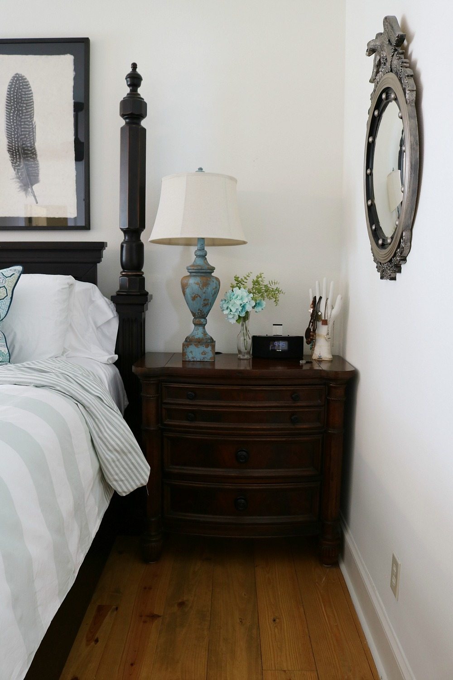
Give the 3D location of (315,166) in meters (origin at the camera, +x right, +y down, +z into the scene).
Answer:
(0.40, -0.79, 2.32)

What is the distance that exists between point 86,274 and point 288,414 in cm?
110

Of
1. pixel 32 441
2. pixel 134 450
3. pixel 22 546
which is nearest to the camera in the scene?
pixel 22 546

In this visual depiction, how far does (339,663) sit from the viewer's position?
154cm

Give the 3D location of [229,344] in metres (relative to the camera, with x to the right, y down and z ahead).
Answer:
(0.01, 0.02, 2.43)

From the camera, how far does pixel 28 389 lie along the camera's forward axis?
1.54 metres

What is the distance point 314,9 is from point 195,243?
115 cm

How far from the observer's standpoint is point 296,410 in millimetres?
2016

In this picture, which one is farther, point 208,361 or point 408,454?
point 208,361

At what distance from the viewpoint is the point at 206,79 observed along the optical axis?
231cm

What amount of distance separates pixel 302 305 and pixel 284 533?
100 centimetres

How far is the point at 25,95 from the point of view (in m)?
2.34

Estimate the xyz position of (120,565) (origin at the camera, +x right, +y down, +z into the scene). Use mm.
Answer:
(-426, 902, 2061)

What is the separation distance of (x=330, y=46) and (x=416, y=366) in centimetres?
167

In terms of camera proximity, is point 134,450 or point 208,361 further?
point 208,361

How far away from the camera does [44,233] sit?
2.42m

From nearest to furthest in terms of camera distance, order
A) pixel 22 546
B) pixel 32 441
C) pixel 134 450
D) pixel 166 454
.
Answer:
pixel 22 546
pixel 32 441
pixel 134 450
pixel 166 454

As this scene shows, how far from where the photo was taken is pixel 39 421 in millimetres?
1328

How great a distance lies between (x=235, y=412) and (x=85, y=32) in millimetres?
1828

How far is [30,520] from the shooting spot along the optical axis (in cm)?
105

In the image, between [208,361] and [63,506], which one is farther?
[208,361]

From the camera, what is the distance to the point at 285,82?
2.30 m

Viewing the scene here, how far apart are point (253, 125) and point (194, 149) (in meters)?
0.29
